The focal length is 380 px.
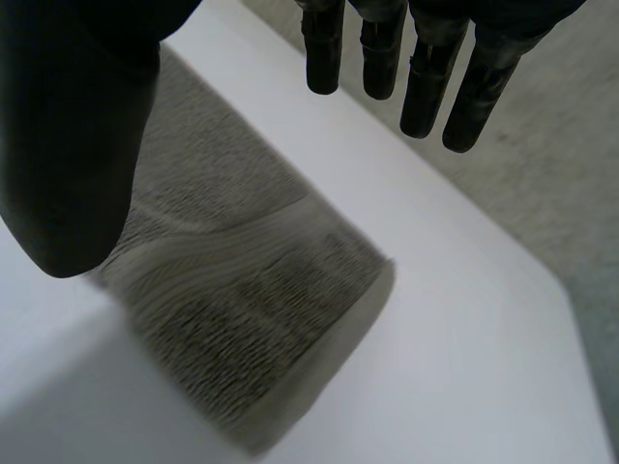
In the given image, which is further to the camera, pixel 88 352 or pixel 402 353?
pixel 402 353

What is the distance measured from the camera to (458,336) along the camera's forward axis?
32.1 cm

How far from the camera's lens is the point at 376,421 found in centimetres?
21.1

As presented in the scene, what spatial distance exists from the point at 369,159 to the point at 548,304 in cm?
31.1

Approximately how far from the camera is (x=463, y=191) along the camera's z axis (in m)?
0.644

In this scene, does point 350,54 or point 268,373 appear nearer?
point 268,373

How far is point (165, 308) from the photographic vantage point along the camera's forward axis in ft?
0.614

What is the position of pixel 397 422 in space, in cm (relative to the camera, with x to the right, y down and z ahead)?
(5.3, 11.2, 21.9)

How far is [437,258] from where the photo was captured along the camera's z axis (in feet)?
1.321

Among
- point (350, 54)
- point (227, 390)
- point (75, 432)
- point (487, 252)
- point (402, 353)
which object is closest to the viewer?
point (75, 432)

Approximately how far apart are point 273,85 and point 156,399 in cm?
42.0

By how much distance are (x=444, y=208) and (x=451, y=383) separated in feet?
1.016

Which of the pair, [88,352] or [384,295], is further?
[384,295]

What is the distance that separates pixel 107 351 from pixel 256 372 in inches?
2.78

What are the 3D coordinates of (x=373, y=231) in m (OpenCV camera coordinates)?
(0.065, 0.003, 0.365)

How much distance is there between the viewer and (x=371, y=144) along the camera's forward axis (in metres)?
0.550

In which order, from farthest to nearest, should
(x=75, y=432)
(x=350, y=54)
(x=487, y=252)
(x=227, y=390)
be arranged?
(x=350, y=54)
(x=487, y=252)
(x=227, y=390)
(x=75, y=432)

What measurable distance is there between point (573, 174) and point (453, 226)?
234mm

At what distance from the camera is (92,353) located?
0.507 feet

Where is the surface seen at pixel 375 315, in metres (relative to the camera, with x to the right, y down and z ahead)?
(0.051, 0.063, 0.277)

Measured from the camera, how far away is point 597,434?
13.78 inches

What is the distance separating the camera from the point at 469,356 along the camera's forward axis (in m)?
0.310

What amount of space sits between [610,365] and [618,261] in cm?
19.1
